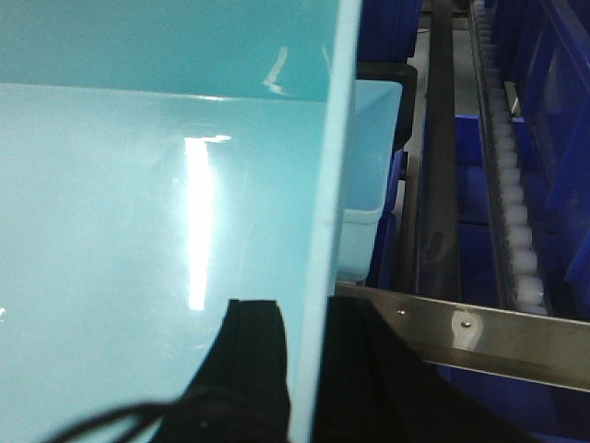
What is the direct line distance between the spot at <48, 88> and the spot at <467, 430>? Measure in meters. Reply in plain English.

The Euclidean distance from the spot at <48, 88> to the spot at <467, 430> measures 0.242 m.

What is the direct line distance between the spot at <224, 213> and the spot at <191, 80>? Measure in meters. Reply in plain English.

The Euclidean distance from the spot at <224, 213> to the spot at <191, 80> measures 0.067 m.

What is the direct line distance between the spot at <8, 408> and the spot at <466, 322>? Measure in meters. Reply in plain English.

The Euclidean distance from the spot at <8, 408> to the spot at <466, 322> measures 0.336 m.

How far away does the spot at <191, 80> sit from the point where this was shot? Measure in meters. Reply in plain English.

The camera depth at the spot at <191, 80> is 0.222 m.

Which is nearer in depth, the spot at <467, 430> or the spot at <224, 213>? Reply in plain English.

Of the spot at <467, 430> and the spot at <224, 213>, the one in front from the camera's view is the spot at <467, 430>.

Does the spot at <174, 299> fall at a range of less than 0.3 m from the camera?

yes

Does the camera see the spot at <466, 322> from a shorter distance than the spot at <48, 88>?

no

please estimate depth for the spot at <8, 408>
Measure in meters. Reply in plain English.

The spot at <8, 408> sits 0.191 m from the camera.

